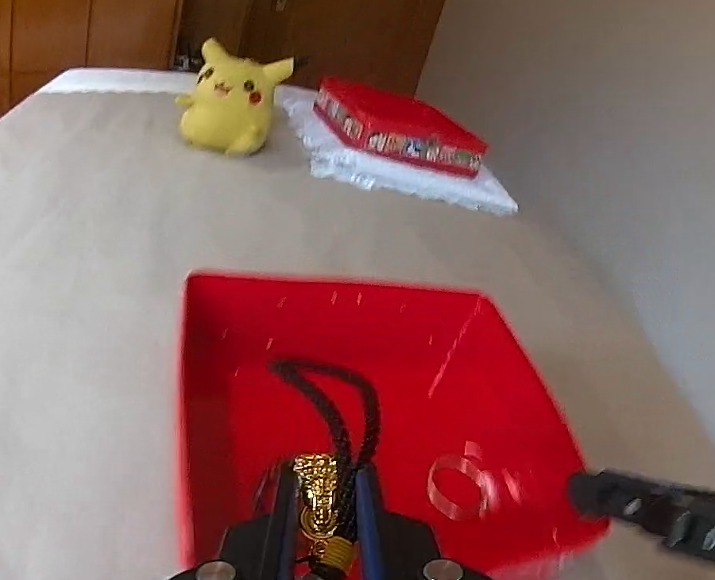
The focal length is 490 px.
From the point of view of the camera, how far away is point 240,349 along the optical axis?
0.368 meters

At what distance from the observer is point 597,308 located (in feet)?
2.043

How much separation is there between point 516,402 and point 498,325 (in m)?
0.064

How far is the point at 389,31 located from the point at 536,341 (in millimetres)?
2467

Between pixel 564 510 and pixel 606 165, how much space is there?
1.331 metres

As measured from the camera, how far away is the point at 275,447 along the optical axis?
1.005ft

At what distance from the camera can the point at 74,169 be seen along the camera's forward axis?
1.740 ft

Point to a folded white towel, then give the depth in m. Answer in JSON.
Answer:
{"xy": [430, 179], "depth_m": 0.727}

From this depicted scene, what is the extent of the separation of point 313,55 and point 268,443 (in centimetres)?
257.0

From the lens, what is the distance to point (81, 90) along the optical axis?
0.790 m

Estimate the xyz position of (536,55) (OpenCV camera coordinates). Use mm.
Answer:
(694, -926, 1646)

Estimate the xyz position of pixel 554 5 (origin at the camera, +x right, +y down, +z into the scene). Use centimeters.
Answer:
(74.9, -109.6, 151.3)

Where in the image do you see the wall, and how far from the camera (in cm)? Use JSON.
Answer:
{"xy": [684, 92], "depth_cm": 102.9}

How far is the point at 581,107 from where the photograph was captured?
4.691ft

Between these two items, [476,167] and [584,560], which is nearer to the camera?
[584,560]

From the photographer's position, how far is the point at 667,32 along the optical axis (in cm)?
104.8

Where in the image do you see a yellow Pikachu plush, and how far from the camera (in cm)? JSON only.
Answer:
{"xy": [229, 101], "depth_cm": 59.4}

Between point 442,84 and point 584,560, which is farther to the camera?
point 442,84

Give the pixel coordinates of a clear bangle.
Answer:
[457, 488]

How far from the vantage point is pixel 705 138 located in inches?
38.66

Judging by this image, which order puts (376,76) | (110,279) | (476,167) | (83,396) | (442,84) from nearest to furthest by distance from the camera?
(83,396) → (110,279) → (476,167) → (442,84) → (376,76)

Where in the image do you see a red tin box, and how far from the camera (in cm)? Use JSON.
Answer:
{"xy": [396, 128], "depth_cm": 71.9}

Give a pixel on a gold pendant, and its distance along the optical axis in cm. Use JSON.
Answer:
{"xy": [318, 497], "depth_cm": 11.4}
